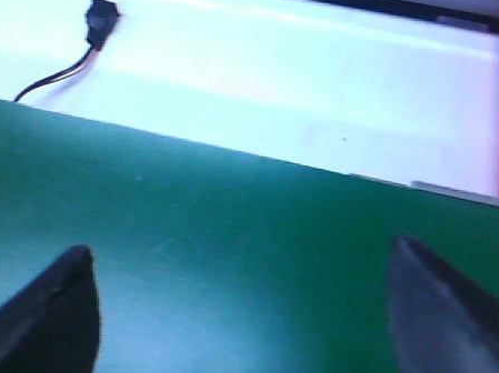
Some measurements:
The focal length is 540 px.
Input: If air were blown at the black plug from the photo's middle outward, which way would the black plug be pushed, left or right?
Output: Left.
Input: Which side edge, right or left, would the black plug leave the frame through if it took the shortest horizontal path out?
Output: Left.
